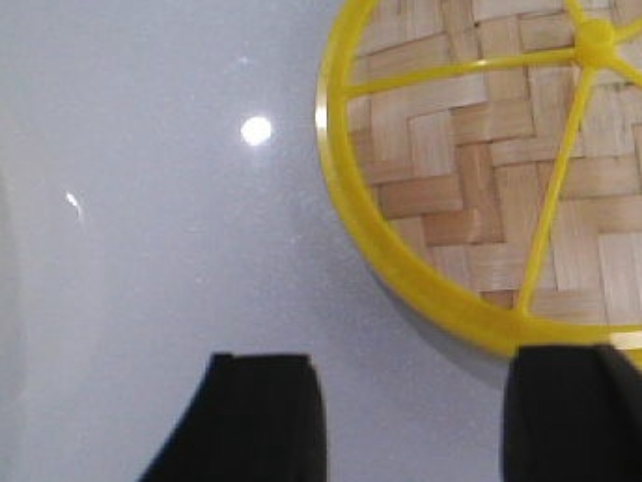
Input: Which is farther away in this picture, the point at column 586, row 329 or the point at column 77, row 290?
Output: the point at column 77, row 290
Input: In this picture, how far from the camera is the point at column 637, row 337?
Output: 307 millimeters
Input: Find the distance between the point at column 83, row 43 and the camera.
Output: 429 millimeters
